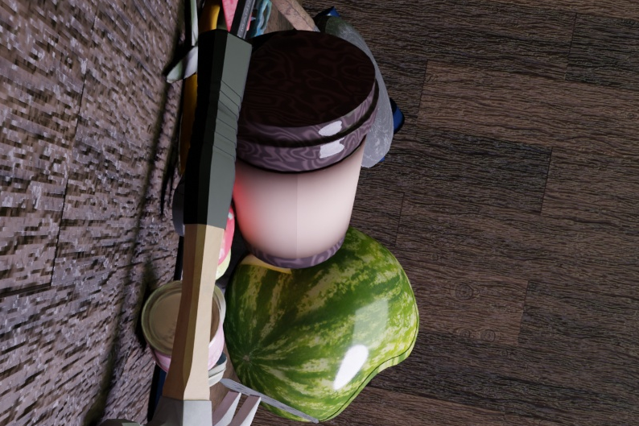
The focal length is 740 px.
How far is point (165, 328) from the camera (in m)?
0.598
